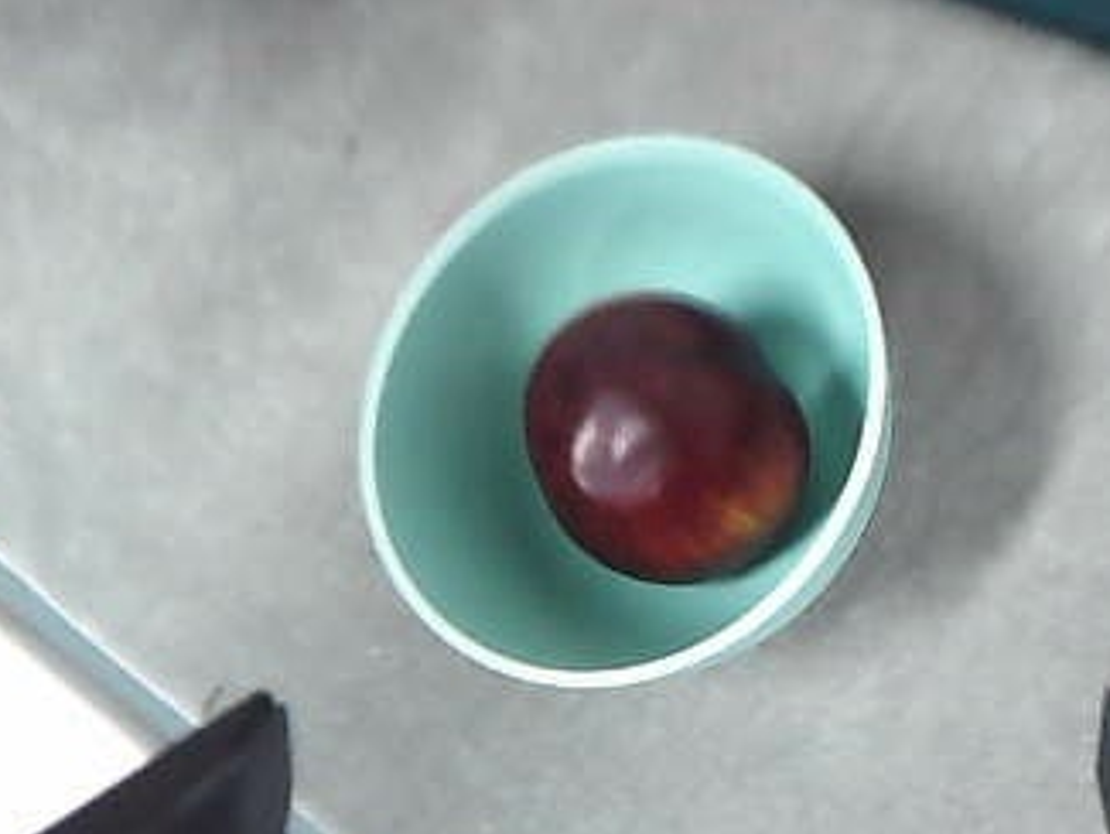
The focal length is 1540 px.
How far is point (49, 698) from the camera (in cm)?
41.9
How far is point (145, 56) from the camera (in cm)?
48.6
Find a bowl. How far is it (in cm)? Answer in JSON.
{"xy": [469, 545], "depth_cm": 35.1}
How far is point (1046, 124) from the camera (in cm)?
36.2
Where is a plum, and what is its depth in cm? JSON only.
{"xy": [660, 435], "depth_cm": 31.1}
